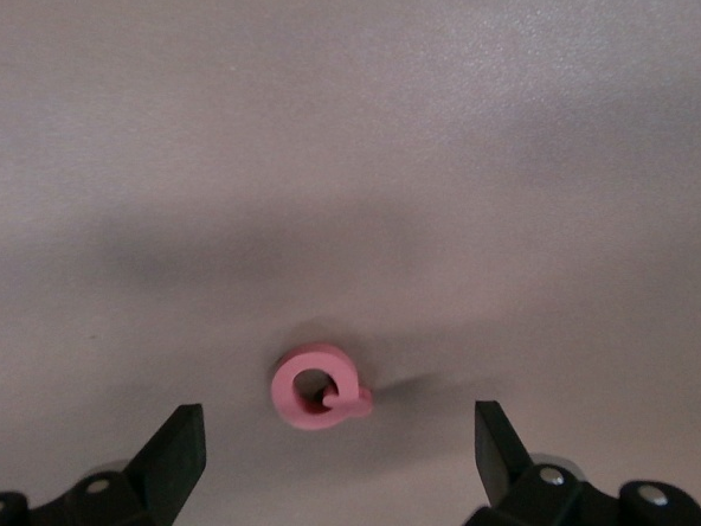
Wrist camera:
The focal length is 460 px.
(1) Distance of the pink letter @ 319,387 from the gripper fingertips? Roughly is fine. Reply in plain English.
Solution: approx 0.02 metres
